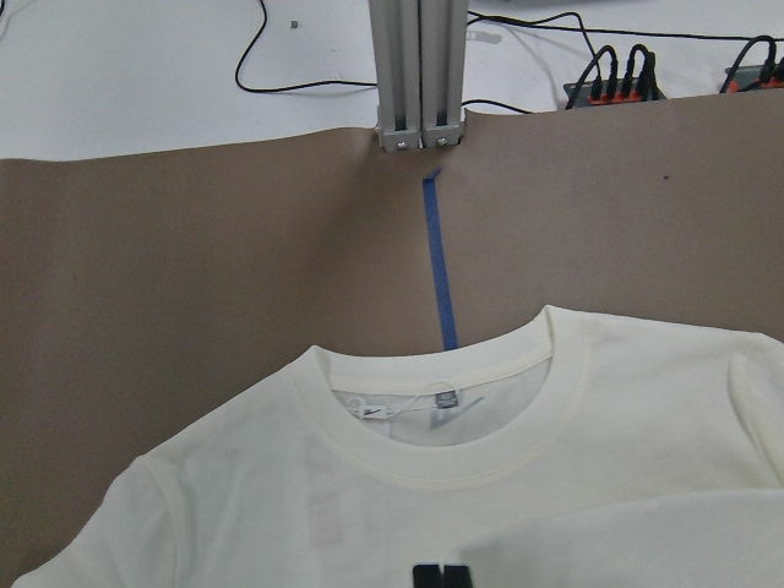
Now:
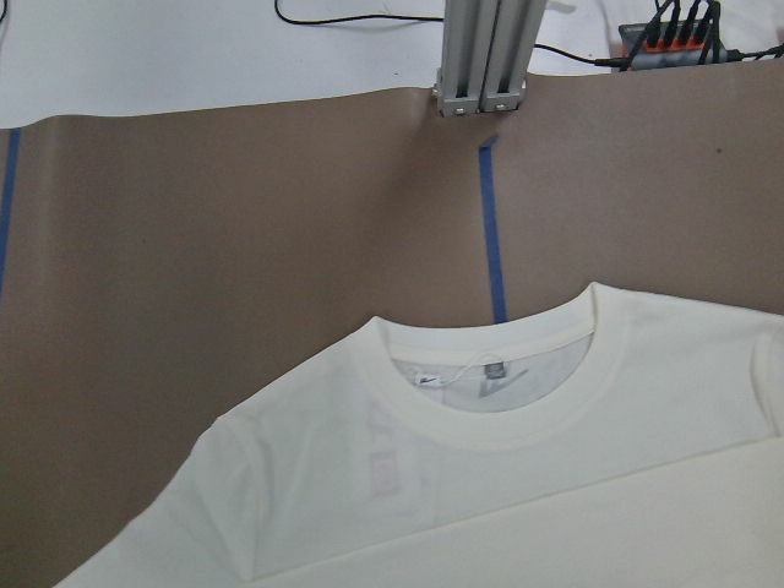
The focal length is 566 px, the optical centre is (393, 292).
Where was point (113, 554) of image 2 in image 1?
out of view
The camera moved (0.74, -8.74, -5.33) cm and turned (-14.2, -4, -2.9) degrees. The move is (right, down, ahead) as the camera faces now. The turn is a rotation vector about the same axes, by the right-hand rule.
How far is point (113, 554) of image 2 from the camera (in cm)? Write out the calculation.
Same point in image 1: out of view, so can't triangulate
Estimated depth ≈ 39.6 cm
